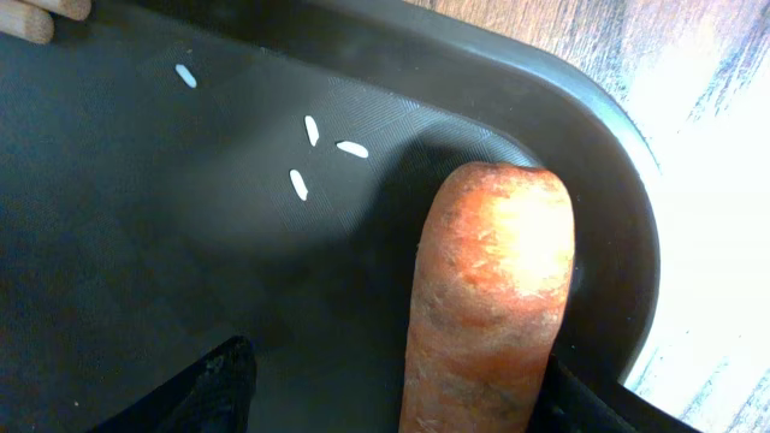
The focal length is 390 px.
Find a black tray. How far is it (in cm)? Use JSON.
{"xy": [148, 197], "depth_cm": 9.4}
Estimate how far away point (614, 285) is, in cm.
8.3
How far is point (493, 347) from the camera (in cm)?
7.1
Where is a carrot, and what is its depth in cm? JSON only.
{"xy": [493, 272], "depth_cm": 6.8}
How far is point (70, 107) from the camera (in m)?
0.090
